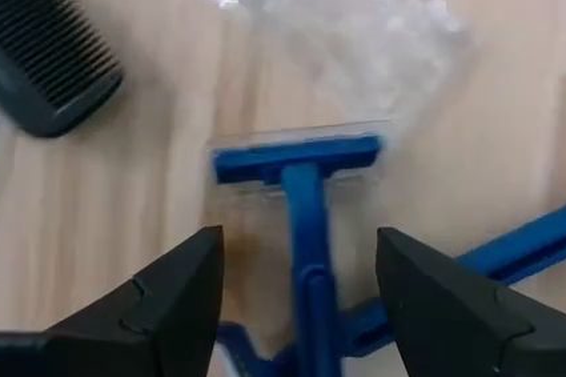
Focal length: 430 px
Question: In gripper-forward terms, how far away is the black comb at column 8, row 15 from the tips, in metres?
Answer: Approximately 0.006 m

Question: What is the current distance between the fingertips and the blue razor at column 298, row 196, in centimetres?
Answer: Approximately 1.7 cm

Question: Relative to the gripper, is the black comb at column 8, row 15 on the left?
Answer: Yes

